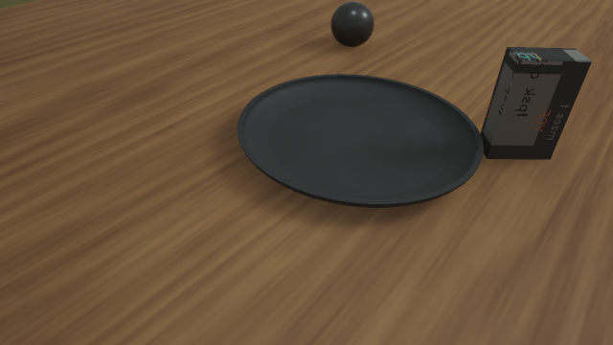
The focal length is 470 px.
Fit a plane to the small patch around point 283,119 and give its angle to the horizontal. 1 degree
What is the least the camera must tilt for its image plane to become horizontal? 53 degrees
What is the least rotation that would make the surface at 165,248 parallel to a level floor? 0 degrees
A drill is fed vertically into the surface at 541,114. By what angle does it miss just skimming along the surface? 0 degrees
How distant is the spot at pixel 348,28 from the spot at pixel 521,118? 20.2 centimetres
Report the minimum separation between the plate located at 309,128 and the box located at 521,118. 0.4 centimetres
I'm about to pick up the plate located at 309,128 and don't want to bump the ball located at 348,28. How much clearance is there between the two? 7.9 centimetres
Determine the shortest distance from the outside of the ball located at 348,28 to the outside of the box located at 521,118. 17.3 centimetres
